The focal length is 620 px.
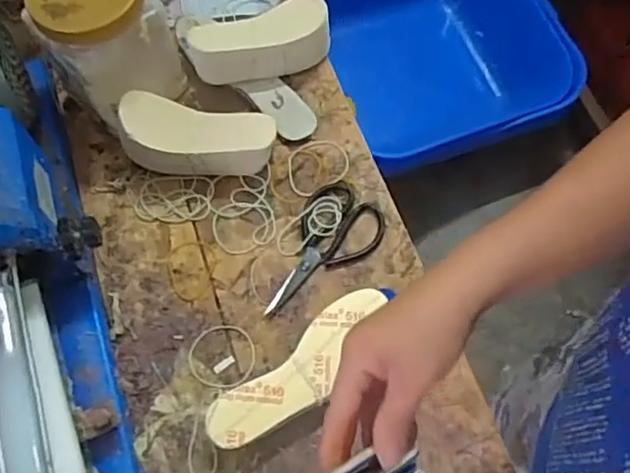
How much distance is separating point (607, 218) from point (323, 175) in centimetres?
41.7

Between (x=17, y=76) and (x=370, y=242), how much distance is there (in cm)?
43.4

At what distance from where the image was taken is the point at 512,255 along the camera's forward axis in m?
0.39

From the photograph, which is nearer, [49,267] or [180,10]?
[49,267]

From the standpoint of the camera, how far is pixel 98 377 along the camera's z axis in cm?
62.9

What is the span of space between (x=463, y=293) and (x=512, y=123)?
1.08 m

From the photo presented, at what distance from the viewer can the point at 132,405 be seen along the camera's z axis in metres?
0.65

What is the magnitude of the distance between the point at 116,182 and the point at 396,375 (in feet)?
1.67

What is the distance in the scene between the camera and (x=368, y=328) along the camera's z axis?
39.5 centimetres

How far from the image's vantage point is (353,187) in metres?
0.75

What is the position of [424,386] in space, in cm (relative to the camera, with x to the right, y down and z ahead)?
(6.6, 9.1, 37.8)

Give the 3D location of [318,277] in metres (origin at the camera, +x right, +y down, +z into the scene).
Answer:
(0.004, 0.047, 0.703)

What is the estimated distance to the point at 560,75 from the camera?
1.49 m

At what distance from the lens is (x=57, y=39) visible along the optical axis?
2.157ft

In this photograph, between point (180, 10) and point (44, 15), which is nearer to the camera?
point (44, 15)

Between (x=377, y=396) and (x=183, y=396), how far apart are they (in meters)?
0.30

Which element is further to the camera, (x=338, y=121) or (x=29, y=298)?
(x=338, y=121)

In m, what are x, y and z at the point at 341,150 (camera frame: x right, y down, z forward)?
(0.032, -0.105, 0.772)

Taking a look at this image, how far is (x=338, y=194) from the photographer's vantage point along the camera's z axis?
2.440ft

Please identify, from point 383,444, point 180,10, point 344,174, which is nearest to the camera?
point 383,444

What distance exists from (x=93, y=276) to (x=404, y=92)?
3.723ft

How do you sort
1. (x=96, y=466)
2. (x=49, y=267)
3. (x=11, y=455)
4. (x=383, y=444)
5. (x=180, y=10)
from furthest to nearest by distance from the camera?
1. (x=180, y=10)
2. (x=49, y=267)
3. (x=96, y=466)
4. (x=11, y=455)
5. (x=383, y=444)

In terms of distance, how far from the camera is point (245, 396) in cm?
61.7
